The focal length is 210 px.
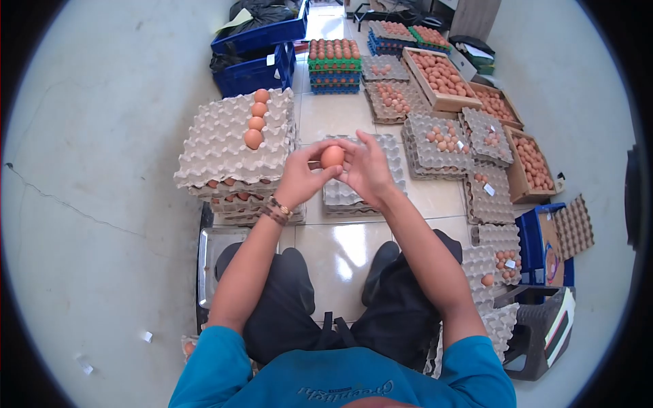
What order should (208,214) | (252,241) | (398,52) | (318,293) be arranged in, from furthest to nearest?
(398,52), (208,214), (318,293), (252,241)

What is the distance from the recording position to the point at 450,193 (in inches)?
34.77

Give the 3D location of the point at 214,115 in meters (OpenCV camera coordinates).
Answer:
(-0.321, -0.245, 0.529)

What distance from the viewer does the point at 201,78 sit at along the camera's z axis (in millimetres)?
699

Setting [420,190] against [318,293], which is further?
[420,190]

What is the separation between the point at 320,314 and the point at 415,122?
3.016 feet

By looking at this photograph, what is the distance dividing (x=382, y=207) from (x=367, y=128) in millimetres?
818

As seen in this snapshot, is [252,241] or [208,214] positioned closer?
[252,241]

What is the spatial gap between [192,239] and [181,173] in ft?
1.30

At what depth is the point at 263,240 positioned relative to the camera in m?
0.32

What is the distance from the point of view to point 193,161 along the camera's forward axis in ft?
1.51

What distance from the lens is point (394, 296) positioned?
36.9 centimetres

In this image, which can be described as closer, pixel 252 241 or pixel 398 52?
pixel 252 241

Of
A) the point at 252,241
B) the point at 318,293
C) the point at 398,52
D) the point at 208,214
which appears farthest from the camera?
the point at 398,52

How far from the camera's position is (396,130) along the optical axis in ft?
3.33

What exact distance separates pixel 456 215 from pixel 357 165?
29.36 inches

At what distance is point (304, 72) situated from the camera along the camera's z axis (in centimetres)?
122.4

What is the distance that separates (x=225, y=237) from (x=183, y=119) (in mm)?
498

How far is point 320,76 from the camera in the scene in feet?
3.36

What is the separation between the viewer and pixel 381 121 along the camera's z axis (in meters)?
1.01

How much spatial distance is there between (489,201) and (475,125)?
1.266 feet

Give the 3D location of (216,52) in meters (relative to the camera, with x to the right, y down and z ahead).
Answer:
(-0.482, -0.669, 0.696)

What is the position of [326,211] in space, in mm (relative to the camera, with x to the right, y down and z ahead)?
(18, 55, 833)
